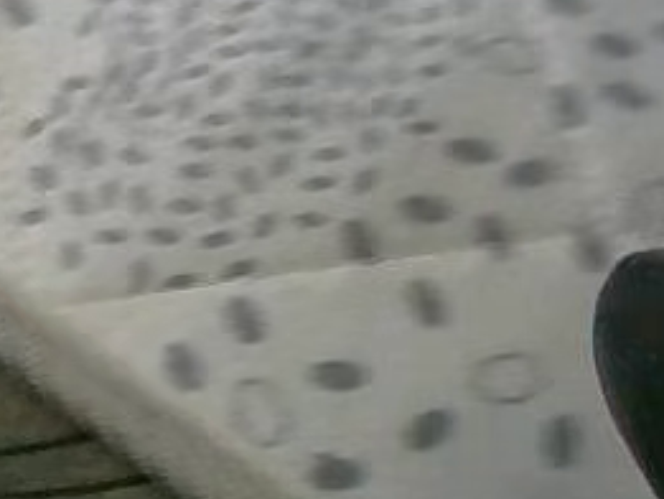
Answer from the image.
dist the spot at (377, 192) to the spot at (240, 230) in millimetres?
Around 23 mm
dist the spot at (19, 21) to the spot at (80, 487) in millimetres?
Around 78 mm
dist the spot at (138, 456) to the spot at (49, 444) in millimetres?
Around 15 mm
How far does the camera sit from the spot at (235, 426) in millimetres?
Around 148 mm
